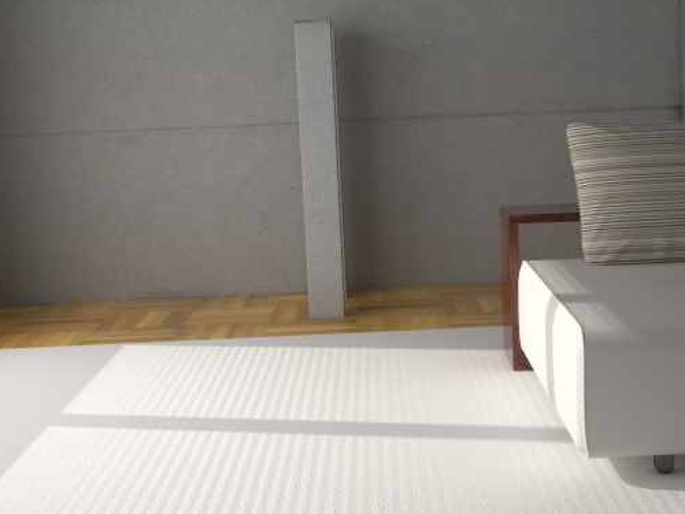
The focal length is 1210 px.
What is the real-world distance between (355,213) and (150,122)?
1432 millimetres

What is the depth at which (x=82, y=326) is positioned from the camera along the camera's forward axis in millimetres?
7090

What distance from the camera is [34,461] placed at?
4.55 meters

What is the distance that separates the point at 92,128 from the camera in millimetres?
7793

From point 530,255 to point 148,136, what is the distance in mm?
2579

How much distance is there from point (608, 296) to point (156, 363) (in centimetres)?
253

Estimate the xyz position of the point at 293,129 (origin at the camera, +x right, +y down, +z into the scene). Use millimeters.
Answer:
(-309, -816, 7763)

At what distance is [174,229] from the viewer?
7.87 m

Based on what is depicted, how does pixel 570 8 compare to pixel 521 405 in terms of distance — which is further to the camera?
pixel 570 8

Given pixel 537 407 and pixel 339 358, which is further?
pixel 339 358

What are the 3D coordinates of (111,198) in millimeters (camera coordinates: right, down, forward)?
(-1479, -380, 7853)

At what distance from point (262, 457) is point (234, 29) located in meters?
3.92

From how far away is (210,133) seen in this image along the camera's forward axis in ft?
25.5

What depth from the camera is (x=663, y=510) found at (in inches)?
145

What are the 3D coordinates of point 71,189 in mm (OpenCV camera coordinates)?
(-1732, -432, 7855)

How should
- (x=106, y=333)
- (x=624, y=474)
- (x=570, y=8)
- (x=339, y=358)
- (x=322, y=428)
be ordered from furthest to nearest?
(x=570, y=8) > (x=106, y=333) > (x=339, y=358) > (x=322, y=428) > (x=624, y=474)

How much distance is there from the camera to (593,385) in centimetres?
388

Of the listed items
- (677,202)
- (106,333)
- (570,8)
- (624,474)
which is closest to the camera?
(624,474)

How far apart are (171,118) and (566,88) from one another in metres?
2.53

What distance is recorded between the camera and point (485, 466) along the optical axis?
419 cm

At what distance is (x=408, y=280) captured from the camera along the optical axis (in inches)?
310

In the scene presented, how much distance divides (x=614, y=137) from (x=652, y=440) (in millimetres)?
1792

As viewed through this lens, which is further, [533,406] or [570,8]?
[570,8]
